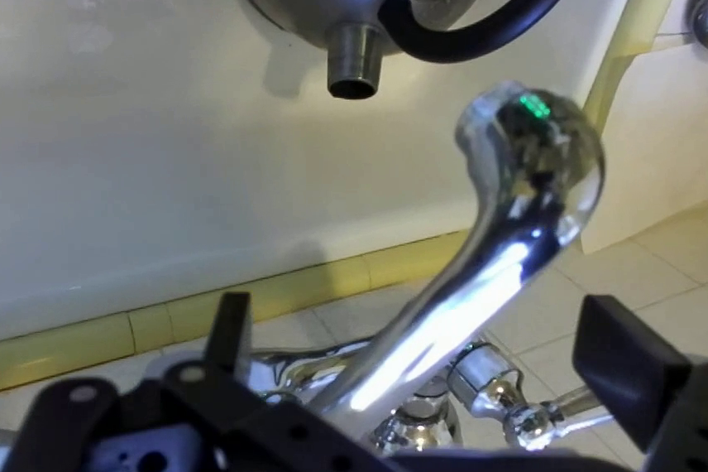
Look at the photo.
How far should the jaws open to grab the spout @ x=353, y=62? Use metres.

0.035 metres or so.

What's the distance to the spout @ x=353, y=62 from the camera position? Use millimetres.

Close to 391 millimetres.

